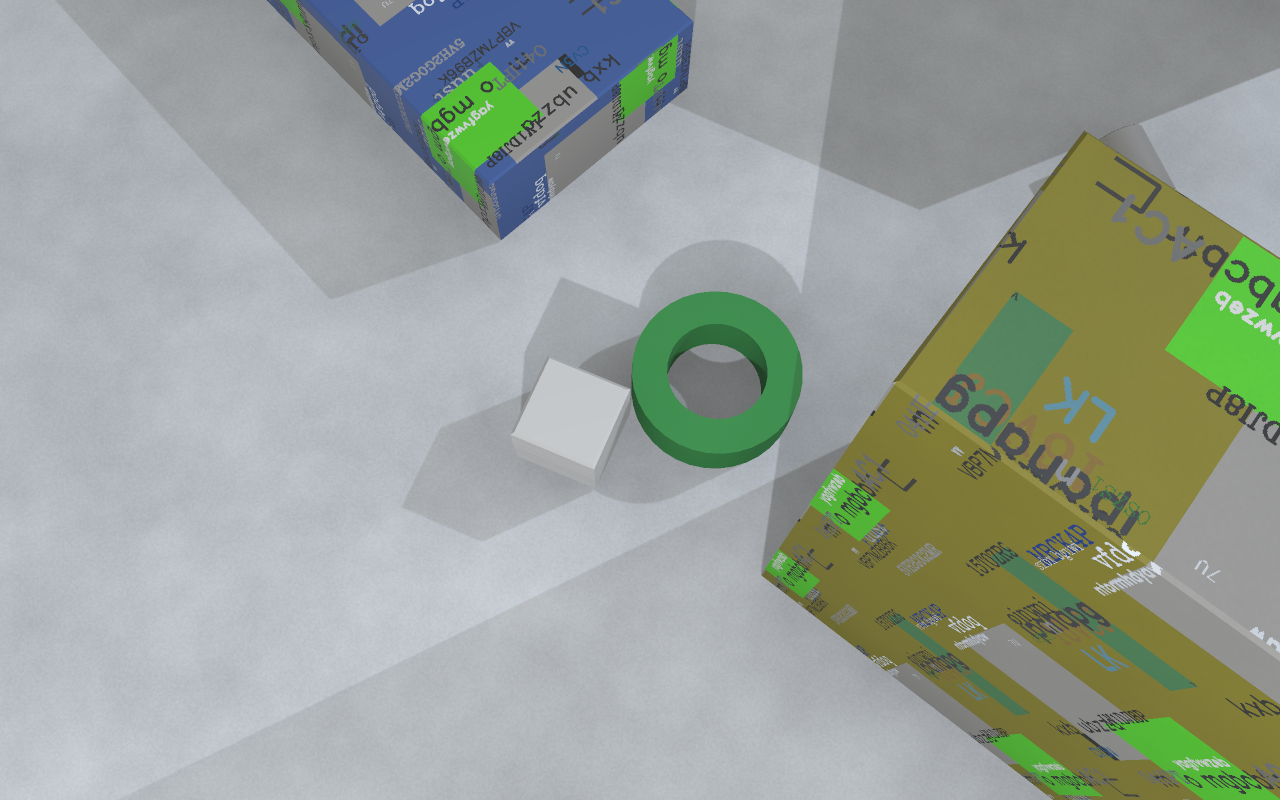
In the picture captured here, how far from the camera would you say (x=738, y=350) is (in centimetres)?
40.6

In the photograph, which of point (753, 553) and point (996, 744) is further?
point (753, 553)

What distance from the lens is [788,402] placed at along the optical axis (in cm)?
38.2

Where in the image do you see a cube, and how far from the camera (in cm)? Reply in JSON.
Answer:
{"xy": [571, 421], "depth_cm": 37.0}

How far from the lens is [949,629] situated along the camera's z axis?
0.954ft

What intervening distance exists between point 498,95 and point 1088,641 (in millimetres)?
249

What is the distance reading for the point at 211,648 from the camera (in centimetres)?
37.5

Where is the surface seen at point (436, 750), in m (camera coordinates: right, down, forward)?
(-0.062, 0.106, 0.367)

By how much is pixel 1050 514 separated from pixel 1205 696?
0.171 feet

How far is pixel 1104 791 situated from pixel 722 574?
0.126 m

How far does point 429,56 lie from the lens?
391 mm

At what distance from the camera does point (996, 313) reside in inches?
7.88

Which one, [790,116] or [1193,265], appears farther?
[790,116]

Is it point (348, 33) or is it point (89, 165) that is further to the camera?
point (89, 165)

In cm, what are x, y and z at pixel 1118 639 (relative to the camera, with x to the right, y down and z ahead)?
(8.8, 4.4, 22.2)

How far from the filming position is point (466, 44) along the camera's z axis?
39.3 cm

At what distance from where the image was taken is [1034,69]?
1.448 ft

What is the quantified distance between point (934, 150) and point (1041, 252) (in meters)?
0.239
